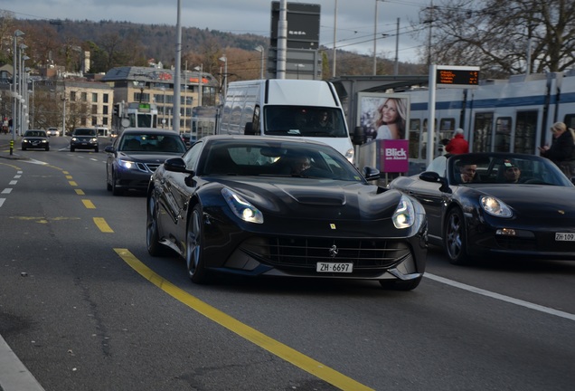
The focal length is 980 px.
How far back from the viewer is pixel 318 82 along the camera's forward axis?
2223 cm

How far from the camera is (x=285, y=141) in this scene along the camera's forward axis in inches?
372

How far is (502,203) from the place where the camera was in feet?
34.7

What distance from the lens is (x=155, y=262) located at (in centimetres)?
970

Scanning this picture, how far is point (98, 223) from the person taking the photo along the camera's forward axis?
14125mm

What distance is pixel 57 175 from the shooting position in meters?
30.0

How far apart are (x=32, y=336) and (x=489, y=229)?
5906mm

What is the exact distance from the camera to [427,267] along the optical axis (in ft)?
34.6

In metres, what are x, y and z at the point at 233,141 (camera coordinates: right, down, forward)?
(-0.51, -0.51, 9.37)

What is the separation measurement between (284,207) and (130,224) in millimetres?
6801

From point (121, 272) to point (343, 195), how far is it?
2215mm

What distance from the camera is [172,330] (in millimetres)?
6172

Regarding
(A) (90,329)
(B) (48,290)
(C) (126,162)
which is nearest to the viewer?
(A) (90,329)

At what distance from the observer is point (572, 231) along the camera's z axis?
10227mm

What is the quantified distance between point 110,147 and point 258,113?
11.2 feet

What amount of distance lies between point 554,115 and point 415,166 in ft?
31.7

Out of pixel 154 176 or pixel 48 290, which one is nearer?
pixel 48 290

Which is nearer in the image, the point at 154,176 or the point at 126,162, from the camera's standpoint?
the point at 154,176

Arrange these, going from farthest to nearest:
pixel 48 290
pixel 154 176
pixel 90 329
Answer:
1. pixel 154 176
2. pixel 48 290
3. pixel 90 329

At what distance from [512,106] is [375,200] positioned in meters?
18.4

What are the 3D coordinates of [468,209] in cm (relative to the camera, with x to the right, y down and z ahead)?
(200, 15, 1084)

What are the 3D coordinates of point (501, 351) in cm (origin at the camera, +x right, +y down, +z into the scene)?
(130, 95, 596)

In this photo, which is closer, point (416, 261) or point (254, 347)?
point (254, 347)
